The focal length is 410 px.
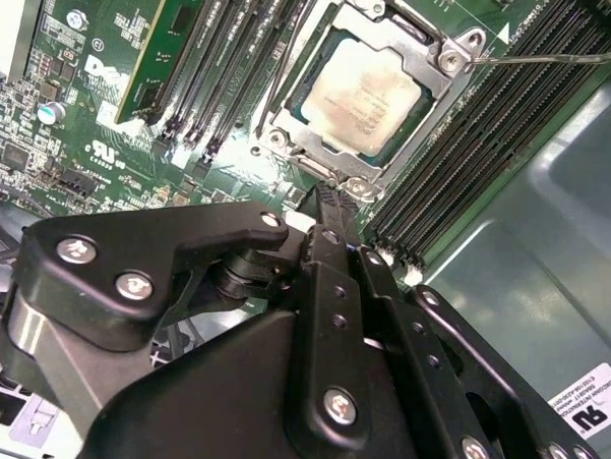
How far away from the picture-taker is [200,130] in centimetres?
19.0

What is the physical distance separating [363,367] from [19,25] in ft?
0.622

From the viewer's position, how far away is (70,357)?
0.203 ft

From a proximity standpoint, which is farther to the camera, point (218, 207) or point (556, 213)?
point (556, 213)

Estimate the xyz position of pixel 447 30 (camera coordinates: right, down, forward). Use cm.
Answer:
(6.0, -8.5, 17.2)

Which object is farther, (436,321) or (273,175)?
(273,175)

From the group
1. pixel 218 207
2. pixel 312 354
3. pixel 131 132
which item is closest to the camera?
pixel 312 354

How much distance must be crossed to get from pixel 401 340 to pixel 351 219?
0.226 feet

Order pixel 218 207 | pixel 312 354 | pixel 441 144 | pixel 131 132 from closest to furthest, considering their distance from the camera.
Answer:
pixel 312 354, pixel 218 207, pixel 131 132, pixel 441 144

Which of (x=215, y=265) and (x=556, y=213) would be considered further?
(x=556, y=213)

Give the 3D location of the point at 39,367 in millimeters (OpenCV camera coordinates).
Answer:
(-48, 25, 71)

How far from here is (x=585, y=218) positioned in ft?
0.539

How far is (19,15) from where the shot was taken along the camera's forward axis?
160mm

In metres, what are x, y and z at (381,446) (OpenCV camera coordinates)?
(0.013, 0.036, 0.067)

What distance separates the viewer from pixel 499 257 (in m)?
0.194

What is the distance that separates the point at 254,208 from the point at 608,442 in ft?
0.414

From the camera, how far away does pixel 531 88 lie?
183 mm

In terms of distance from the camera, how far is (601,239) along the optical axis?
154 mm

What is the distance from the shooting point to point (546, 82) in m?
0.182

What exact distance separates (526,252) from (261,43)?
0.487ft

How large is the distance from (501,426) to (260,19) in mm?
165

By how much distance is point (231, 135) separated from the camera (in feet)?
0.637
